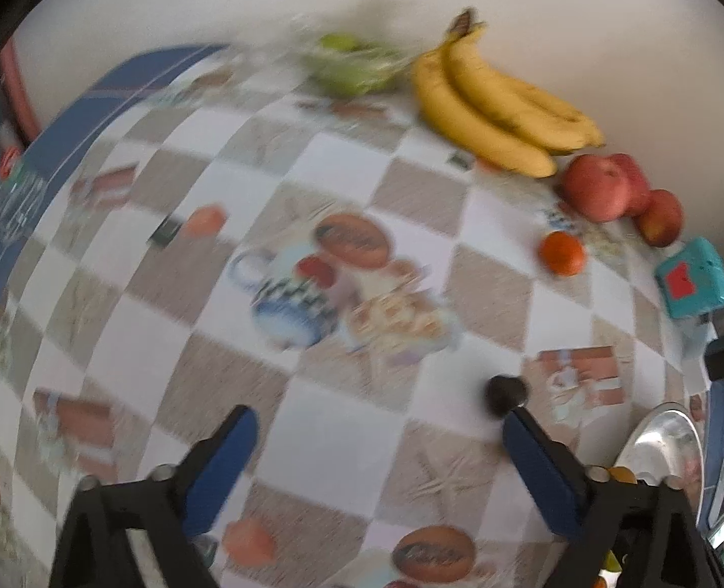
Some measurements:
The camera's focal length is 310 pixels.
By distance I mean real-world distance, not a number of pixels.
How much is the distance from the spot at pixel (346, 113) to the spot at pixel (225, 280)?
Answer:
7.7 in
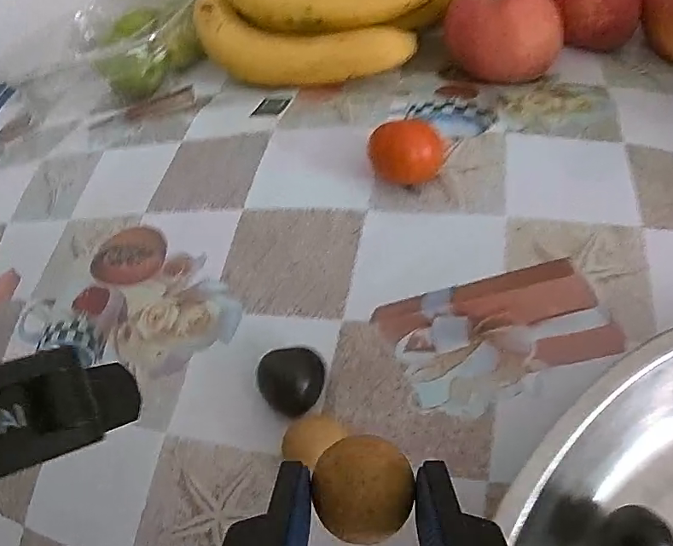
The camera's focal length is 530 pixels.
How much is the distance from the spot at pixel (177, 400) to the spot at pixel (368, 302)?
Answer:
3.7 in
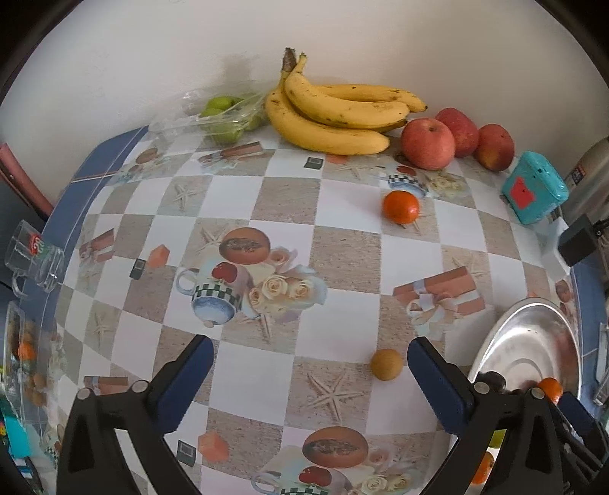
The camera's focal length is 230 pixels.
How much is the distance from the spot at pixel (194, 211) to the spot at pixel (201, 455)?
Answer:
10.1 in
